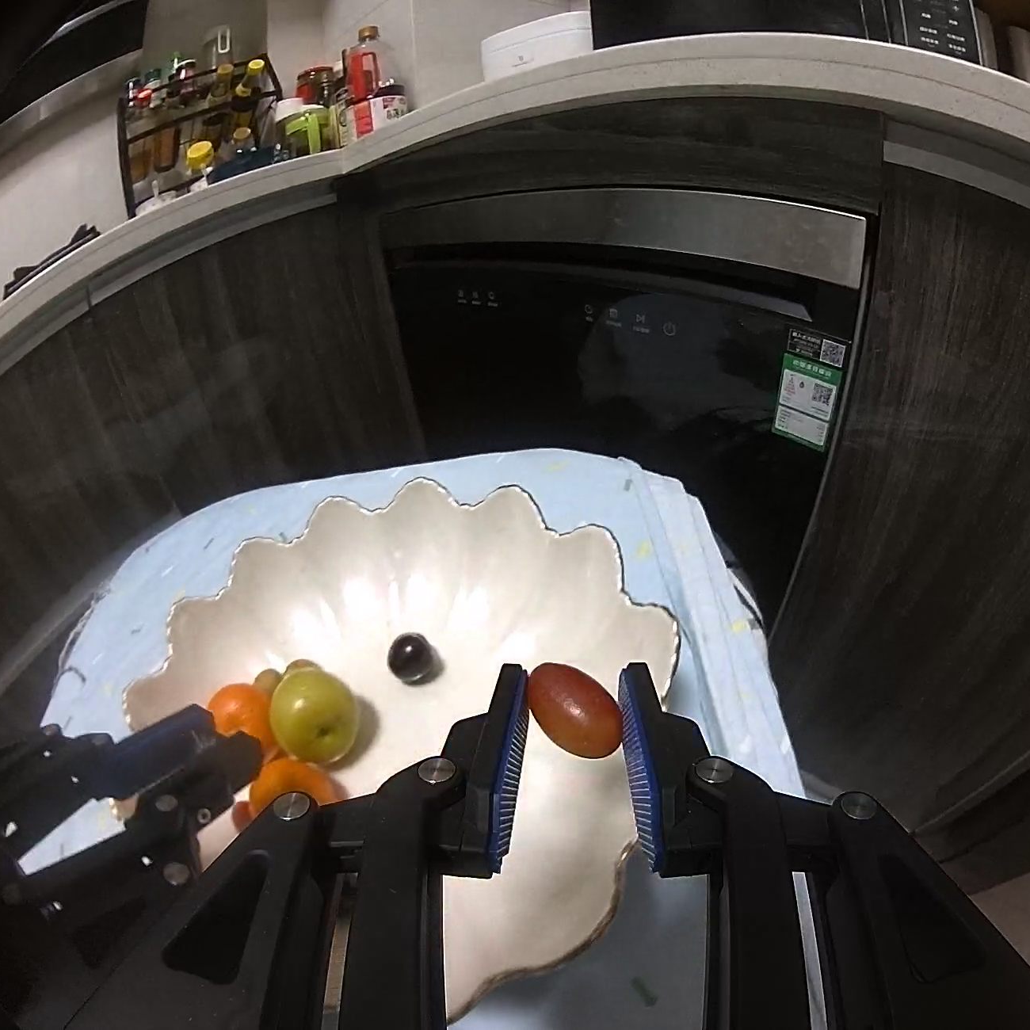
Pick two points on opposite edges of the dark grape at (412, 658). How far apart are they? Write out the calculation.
Physical size ≈ 2.9 cm
Opposite edges: (395, 638), (430, 680)
Size in the image = √((430 − 395)² + (680 − 638)²) = 55 px
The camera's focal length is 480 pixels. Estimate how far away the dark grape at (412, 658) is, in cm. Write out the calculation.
Distance from the camera = focal length × physical size ÷ size in the image = 480 × 2.9 ÷ 55 = 25.3 cm
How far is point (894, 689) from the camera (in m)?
0.365
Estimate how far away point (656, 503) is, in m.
0.331
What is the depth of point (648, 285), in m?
0.337
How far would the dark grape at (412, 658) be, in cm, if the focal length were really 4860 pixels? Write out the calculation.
Distance from the camera = focal length × physical size ÷ size in the image = 4860 × 2.9 ÷ 55 = 256.3 cm
